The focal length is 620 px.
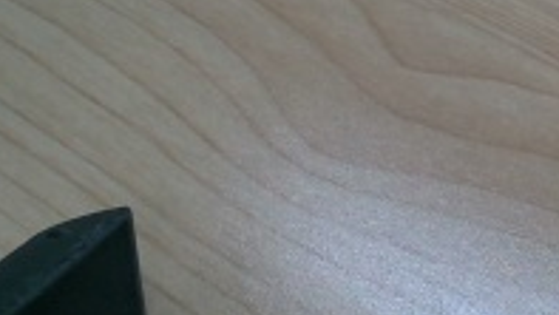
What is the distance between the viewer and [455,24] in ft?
0.426

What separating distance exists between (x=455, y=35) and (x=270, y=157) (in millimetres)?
47

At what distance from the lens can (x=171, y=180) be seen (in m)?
0.124

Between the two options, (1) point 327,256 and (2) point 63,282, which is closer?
(2) point 63,282

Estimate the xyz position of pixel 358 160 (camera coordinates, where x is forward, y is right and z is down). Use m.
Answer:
(0.120, 0.016, 0.001)

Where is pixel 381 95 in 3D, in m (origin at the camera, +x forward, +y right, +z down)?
(0.125, 0.021, -0.013)

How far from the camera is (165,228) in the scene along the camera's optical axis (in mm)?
120

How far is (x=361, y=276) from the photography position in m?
0.110

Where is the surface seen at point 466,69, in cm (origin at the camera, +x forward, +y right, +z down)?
(12.5, 3.9, -1.8)

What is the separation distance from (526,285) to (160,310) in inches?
2.58

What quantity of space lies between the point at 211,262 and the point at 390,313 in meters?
0.034

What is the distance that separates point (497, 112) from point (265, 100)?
0.047 metres

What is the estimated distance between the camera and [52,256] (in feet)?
0.249

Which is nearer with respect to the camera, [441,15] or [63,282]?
[63,282]

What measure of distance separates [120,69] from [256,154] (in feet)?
0.117

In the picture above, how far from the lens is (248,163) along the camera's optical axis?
12.3 cm

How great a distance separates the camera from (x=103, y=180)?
12.6 centimetres

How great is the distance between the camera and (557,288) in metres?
0.102

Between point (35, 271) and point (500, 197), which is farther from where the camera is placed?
point (500, 197)

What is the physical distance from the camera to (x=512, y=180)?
113mm

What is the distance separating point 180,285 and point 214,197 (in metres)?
0.018
